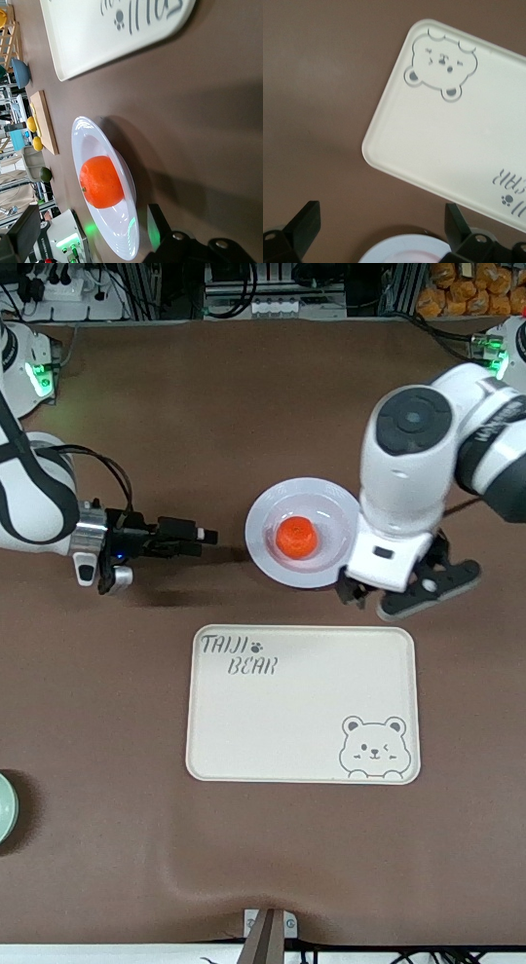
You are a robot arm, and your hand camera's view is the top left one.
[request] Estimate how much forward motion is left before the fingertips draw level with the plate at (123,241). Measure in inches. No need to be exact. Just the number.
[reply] 5
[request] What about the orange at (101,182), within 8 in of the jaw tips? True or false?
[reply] true
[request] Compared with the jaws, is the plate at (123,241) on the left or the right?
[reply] right
